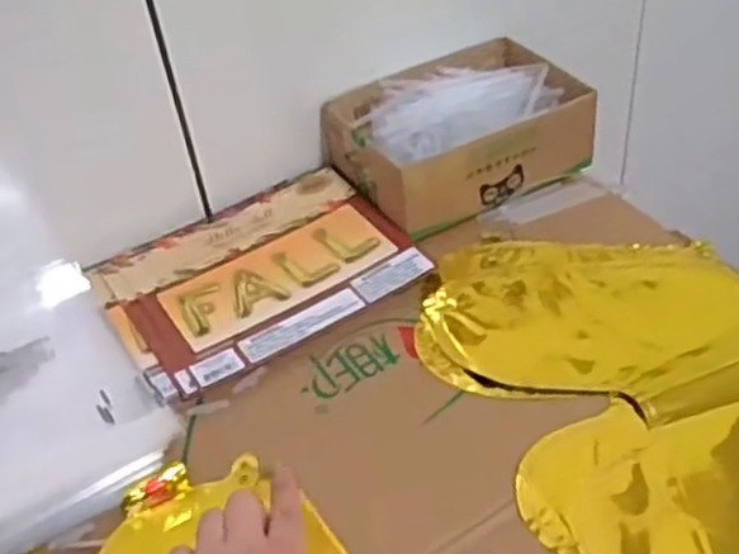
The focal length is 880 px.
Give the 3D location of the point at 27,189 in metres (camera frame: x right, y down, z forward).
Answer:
(-0.236, -0.060, 0.604)

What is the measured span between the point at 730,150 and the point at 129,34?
3.533 feet

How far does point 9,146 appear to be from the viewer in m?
0.584

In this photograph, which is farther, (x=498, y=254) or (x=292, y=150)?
(x=292, y=150)

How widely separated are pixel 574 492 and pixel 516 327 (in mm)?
134

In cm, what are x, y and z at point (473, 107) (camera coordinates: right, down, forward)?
(8.2, -13.4, 69.0)

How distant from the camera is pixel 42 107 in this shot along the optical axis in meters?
0.588

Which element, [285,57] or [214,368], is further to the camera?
[285,57]

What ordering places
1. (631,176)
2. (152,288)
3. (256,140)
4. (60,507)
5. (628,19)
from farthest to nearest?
(631,176) > (628,19) > (256,140) > (152,288) > (60,507)

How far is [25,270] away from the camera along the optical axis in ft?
2.005

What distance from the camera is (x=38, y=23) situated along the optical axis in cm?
56.1

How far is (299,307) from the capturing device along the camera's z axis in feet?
2.054

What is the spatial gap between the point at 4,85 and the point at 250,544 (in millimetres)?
333

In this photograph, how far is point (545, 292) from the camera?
0.622 metres

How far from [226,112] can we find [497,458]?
0.347 metres

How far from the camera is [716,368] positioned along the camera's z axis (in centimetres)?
54.2

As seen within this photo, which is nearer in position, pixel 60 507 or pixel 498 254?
pixel 60 507

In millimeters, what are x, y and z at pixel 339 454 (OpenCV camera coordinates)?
(-19, 108, 538)

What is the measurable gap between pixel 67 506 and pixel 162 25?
1.079 ft

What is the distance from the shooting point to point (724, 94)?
1346 millimetres

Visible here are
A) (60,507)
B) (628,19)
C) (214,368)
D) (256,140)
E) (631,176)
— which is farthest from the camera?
(631,176)

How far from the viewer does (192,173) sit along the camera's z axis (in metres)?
0.693

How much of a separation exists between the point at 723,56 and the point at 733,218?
26.8 cm
